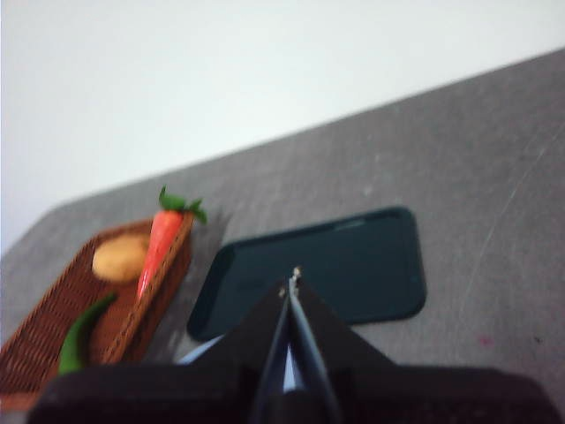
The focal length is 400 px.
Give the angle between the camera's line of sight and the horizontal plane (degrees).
32
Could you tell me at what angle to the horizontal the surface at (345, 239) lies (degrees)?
1
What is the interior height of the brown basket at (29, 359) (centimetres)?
5.3
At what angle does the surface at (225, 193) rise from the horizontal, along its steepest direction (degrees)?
0
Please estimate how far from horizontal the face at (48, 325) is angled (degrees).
68
